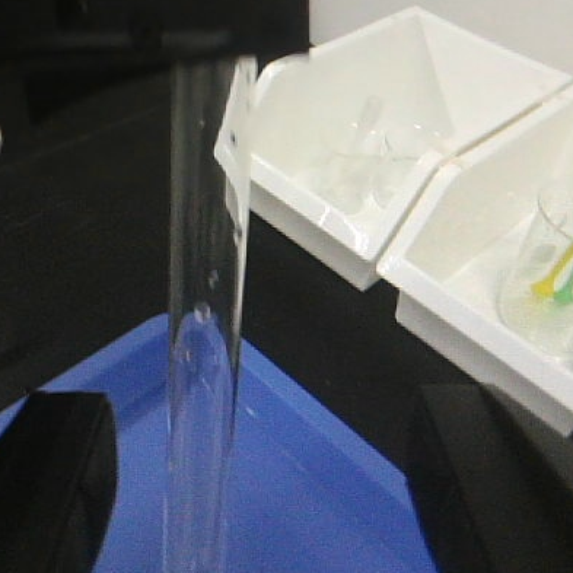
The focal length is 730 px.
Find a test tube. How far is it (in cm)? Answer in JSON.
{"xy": [209, 88], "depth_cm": 13.0}
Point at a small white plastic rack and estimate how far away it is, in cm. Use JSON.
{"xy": [357, 120], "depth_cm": 61.2}
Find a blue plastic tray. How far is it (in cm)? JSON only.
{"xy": [325, 538], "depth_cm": 38.6}
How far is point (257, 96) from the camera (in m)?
0.537
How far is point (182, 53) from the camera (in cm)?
12.2
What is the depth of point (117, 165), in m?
0.617
